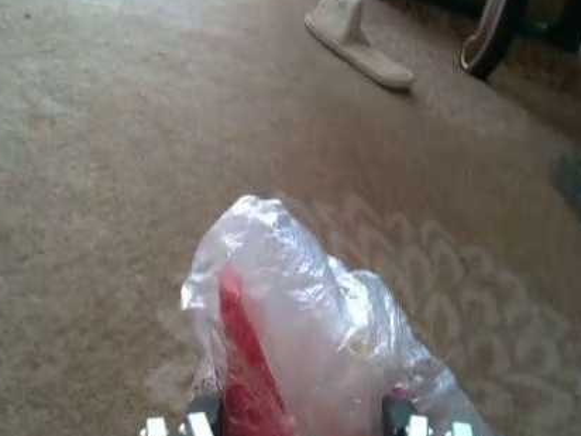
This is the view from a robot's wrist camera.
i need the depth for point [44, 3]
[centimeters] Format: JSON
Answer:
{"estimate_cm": 66.3}
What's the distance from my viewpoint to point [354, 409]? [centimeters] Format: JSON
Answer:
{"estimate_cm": 18.6}
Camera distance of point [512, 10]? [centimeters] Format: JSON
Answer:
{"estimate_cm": 99.2}
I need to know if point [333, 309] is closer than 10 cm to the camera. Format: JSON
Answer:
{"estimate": false}
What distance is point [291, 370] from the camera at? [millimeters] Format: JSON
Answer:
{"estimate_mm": 188}
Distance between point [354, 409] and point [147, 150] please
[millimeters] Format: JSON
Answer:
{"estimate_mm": 354}
